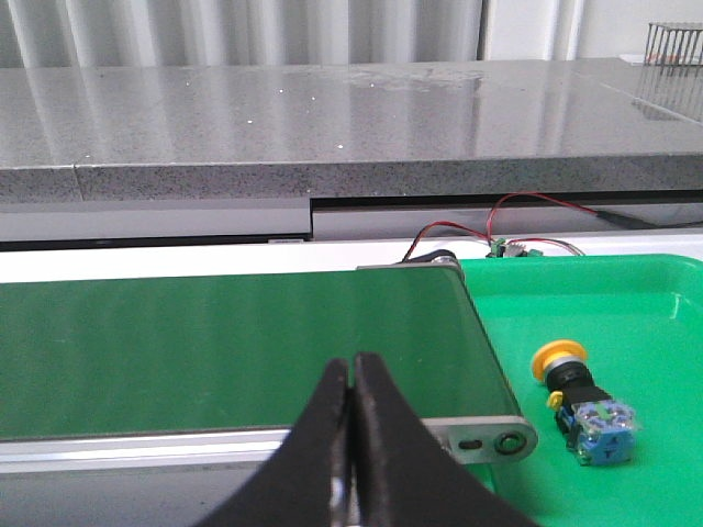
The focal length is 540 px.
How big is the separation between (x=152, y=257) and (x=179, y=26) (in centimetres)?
65.8

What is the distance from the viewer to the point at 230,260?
0.557m

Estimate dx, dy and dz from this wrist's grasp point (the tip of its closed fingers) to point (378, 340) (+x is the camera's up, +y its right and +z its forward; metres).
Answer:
(-0.022, 0.015, 0.210)

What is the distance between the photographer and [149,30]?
1.014 meters

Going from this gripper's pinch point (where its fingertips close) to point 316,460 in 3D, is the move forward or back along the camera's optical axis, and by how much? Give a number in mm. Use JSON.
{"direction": "back", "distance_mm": 42}

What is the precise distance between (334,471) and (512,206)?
55.0 cm

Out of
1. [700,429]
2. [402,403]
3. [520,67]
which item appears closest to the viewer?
[402,403]

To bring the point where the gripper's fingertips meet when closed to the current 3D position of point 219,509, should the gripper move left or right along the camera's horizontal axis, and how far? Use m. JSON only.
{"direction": "left", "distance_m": 0.018}

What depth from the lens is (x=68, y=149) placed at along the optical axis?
57.8 cm

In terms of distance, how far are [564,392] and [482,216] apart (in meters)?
0.283

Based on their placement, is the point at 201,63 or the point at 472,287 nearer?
the point at 472,287

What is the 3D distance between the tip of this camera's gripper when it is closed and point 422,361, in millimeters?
198

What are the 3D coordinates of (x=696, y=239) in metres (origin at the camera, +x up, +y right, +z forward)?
(0.011, 0.366, 0.573)

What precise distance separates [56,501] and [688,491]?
34.2 centimetres

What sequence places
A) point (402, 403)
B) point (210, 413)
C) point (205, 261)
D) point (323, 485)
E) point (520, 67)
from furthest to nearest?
point (520, 67), point (205, 261), point (210, 413), point (402, 403), point (323, 485)

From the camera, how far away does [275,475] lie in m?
0.071

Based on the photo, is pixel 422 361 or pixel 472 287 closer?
pixel 422 361

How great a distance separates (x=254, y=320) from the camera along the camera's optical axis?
34.6cm

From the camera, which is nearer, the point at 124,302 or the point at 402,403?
the point at 402,403

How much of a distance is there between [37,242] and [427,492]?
0.615m

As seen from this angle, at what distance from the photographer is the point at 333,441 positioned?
0.080 meters

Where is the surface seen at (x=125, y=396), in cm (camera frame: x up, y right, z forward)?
(-7.7, -11.7, 28.7)

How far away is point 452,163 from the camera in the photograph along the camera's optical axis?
1.780 feet

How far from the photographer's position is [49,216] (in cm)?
56.3

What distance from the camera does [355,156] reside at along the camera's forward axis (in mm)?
555

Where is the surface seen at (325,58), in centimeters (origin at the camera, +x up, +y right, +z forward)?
(37.5, -4.4, 106.0)

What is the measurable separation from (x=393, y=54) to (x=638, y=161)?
0.626 m
